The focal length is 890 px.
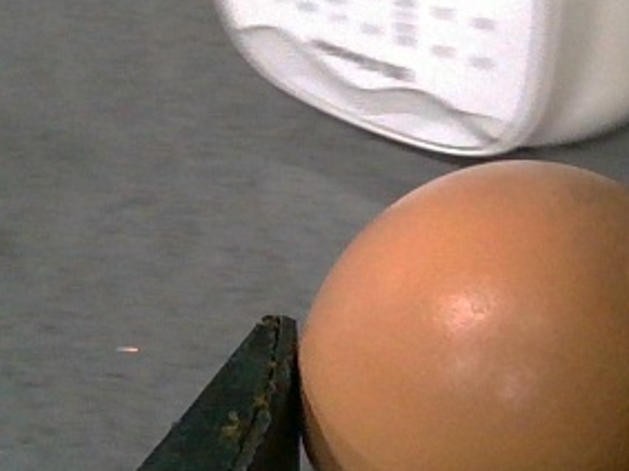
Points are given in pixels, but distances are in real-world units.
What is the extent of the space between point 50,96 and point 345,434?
1.266ft

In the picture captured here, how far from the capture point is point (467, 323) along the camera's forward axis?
77mm

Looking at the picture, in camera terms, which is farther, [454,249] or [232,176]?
[232,176]

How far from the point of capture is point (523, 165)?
3.49 inches

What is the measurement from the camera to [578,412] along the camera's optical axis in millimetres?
75

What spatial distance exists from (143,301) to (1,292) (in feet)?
0.19

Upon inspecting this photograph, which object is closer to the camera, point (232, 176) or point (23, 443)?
point (23, 443)

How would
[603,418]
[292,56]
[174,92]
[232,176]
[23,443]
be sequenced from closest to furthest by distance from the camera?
[603,418] → [23,443] → [292,56] → [232,176] → [174,92]

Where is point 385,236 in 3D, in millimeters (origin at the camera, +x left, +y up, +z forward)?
(-7, 0, 87)

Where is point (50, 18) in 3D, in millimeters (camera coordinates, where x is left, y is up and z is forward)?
(143, 118, 485)

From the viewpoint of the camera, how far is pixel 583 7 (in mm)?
276

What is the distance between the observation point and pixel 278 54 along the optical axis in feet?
1.19

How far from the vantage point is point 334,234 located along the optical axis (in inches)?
13.95

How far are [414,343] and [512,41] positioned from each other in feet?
0.73

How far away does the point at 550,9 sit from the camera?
267mm

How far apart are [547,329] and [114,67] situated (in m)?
0.40

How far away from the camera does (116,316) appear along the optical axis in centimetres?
34.2

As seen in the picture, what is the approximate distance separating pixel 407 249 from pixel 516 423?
1.9 cm

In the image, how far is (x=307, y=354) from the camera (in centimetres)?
8.9

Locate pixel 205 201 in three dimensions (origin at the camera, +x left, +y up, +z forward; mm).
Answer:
(45, 15, 376)

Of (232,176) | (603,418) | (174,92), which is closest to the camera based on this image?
(603,418)
